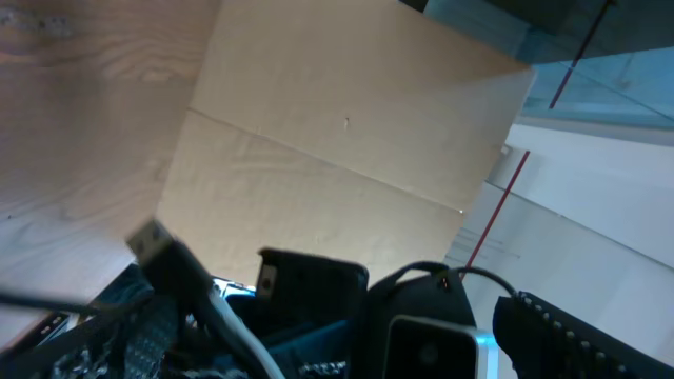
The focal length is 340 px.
depth margin the point at (508, 130) over the point at (335, 335) = 744 millimetres.
distance the point at (508, 130) to the point at (557, 166) = 2160 millimetres.
farther one between the point at (154, 267) and the point at (182, 128) = The point at (182, 128).
